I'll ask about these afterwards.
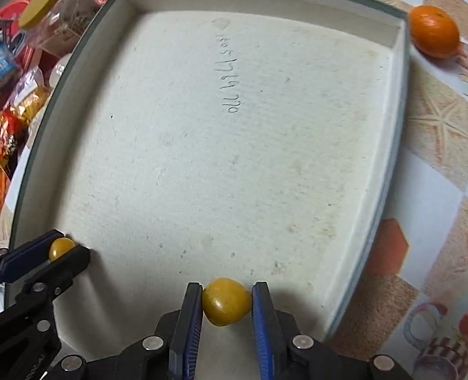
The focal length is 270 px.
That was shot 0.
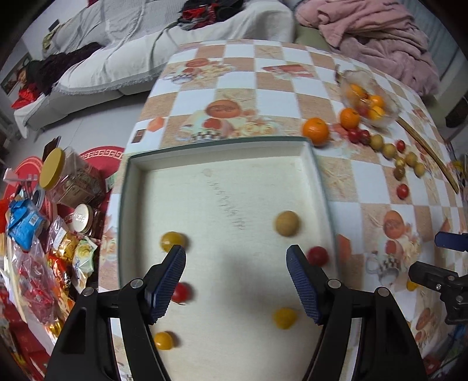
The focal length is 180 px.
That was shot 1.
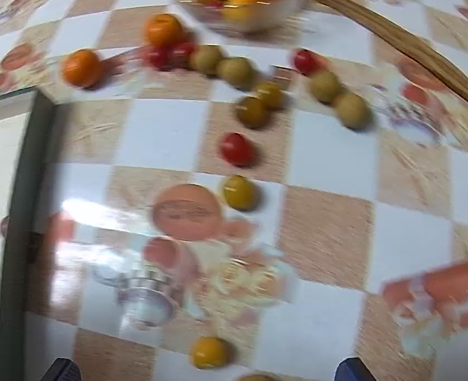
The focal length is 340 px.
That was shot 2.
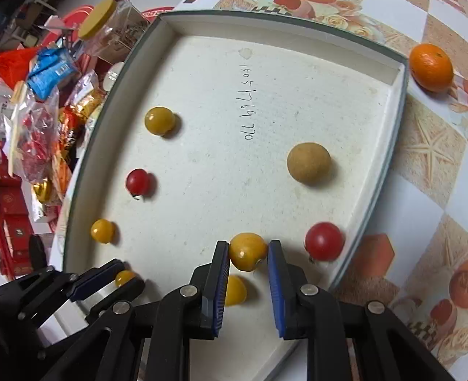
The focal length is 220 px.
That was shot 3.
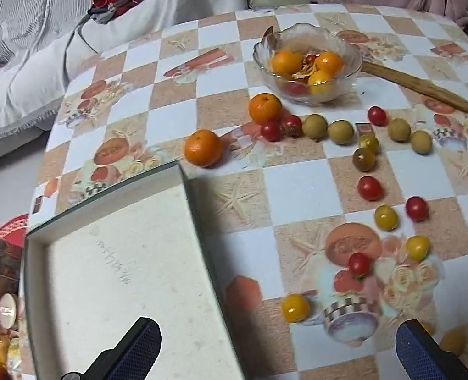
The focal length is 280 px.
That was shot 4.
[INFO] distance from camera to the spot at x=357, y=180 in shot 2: 236 millimetres
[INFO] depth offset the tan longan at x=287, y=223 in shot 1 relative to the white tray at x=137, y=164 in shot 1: -28 millimetres
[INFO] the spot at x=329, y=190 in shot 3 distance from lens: 131 millimetres
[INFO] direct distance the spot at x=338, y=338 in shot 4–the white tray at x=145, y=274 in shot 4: 179 millimetres
